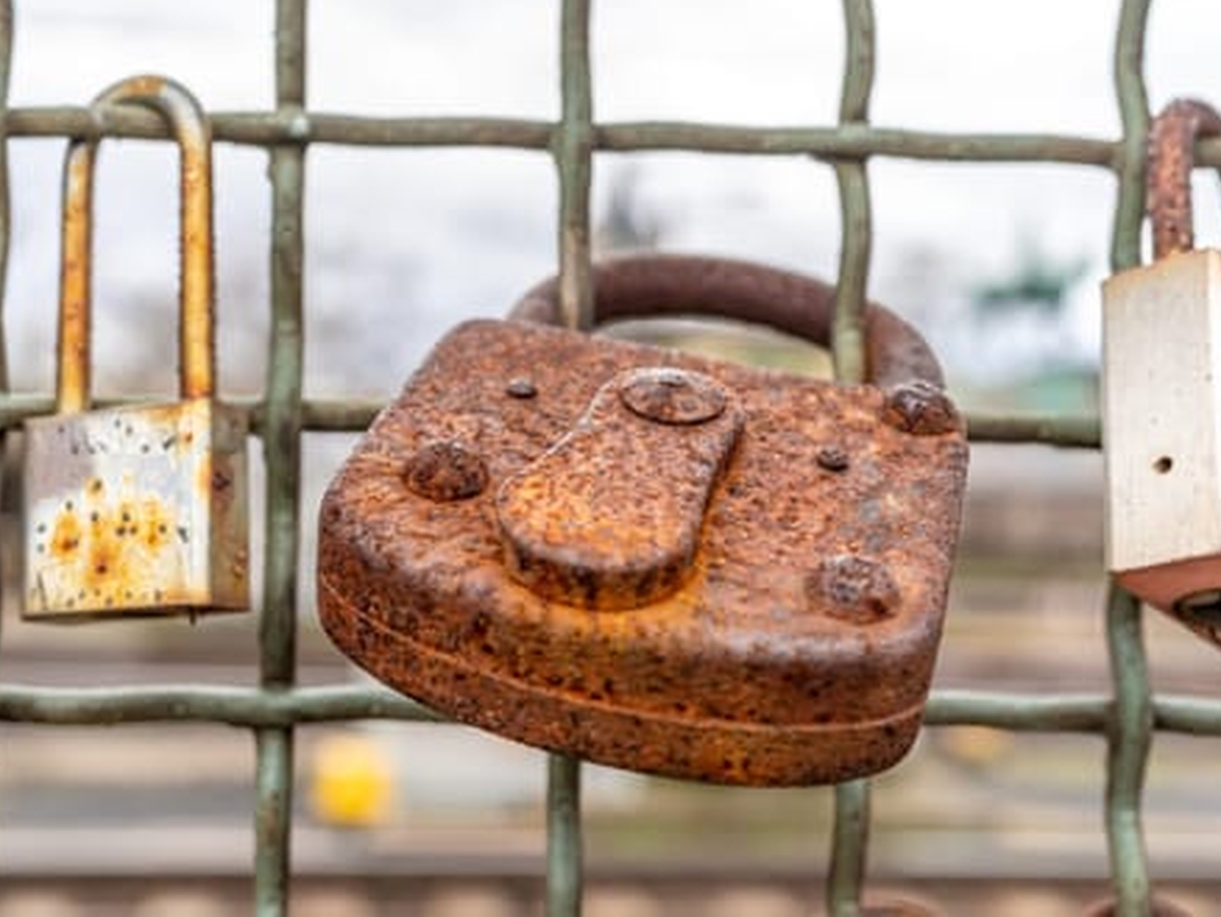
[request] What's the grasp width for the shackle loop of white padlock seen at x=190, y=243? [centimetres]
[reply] I'd estimate 2.2 centimetres.
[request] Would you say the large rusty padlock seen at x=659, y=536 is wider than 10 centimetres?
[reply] no
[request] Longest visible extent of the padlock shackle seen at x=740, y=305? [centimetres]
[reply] About 6.0 centimetres, I think.
